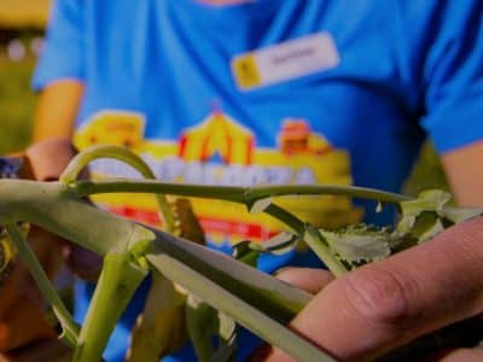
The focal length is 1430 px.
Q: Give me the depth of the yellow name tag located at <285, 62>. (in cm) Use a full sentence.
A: The estimated depth of the yellow name tag located at <285, 62> from the camera is 86.6 centimeters.
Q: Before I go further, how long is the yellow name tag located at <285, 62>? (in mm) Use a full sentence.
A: The estimate for the length of the yellow name tag located at <285, 62> is 64 millimeters.
